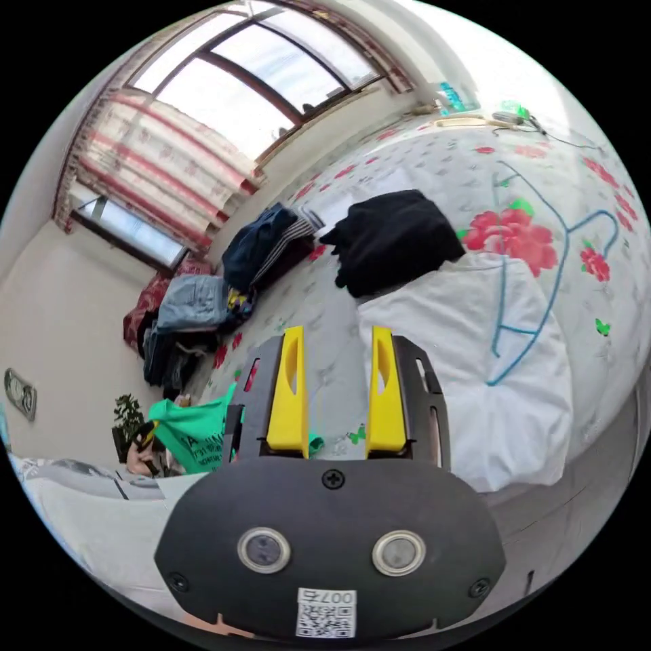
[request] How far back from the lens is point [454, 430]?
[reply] roughly 0.191 m
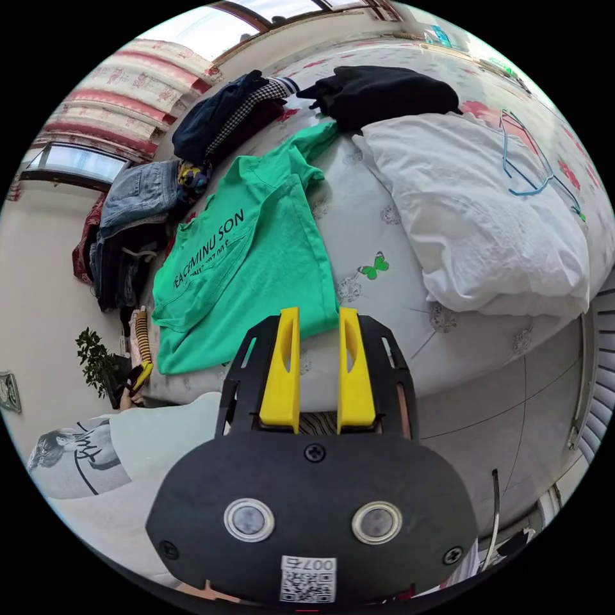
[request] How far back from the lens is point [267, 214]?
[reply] roughly 0.292 m
